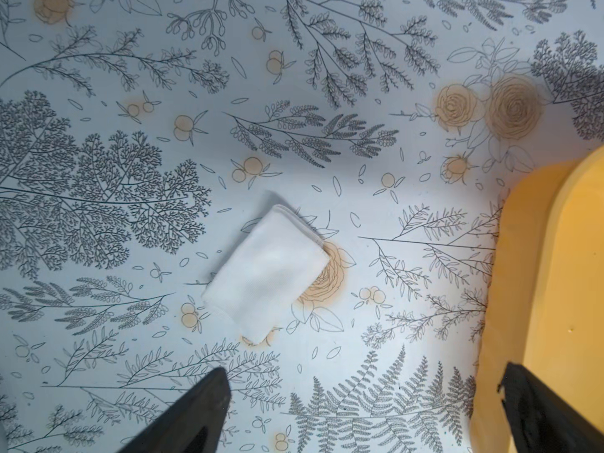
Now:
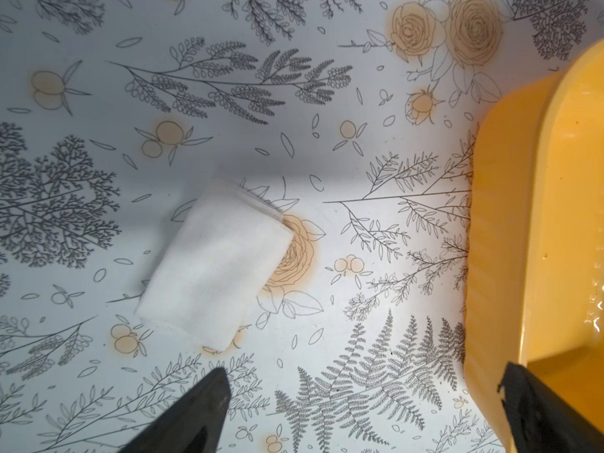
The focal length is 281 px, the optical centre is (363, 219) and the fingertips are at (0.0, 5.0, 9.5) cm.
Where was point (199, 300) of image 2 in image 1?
[247, 297]
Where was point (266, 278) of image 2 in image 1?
[301, 291]
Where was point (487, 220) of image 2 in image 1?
[503, 279]
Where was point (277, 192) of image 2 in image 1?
[323, 222]
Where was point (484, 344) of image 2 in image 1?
[488, 401]
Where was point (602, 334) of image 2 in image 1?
out of view
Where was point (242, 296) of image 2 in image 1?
[280, 302]
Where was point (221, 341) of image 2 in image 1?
[257, 336]
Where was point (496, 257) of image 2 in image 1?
[506, 314]
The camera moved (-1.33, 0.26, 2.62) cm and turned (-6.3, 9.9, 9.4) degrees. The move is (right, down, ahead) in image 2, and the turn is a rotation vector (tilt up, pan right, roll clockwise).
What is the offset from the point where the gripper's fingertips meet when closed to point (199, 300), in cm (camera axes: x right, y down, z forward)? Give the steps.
In image 1: (247, 297)
Lens distortion: small
Without the rotation = (247, 297) rotated by (6.3, -9.9, -9.4) degrees = (203, 293)
Parallax in y = 293 - 300 = -7 px, too small to triangulate
Depth by eye ~ 15.1 cm
Right of the camera ~ -8.9 cm
Down from the camera ~ 4.1 cm
From the fingertips = (right, down, depth) - fingertips = (-8.9, 4.1, 15.1) - (0.0, 5.0, 9.5) = (-8.9, -0.9, 5.6) cm
Would closing now pinch that exact spot? no
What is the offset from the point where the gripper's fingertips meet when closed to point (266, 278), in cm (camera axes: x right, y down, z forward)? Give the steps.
In image 1: (301, 291)
Lens distortion: small
Without the rotation = (301, 291) rotated by (6.3, -9.9, -9.4) degrees = (261, 275)
Parallax in x = 261 - 266 = -5 px, too small to triangulate
Depth by eye ~ 15.9 cm
Right of the camera = (x - centre x) * depth / focal length = (266 - 363) * 15.9 / 281 = -5.5 cm
Down from the camera = (y - centre y) * depth / focal length = (278 - 219) * 15.9 / 281 = 3.3 cm
From the fingertips = (right, down, depth) - fingertips = (-5.5, 3.3, 15.9) - (0.0, 5.0, 9.5) = (-5.5, -1.7, 6.4) cm
Would closing now pinch that exact spot? no
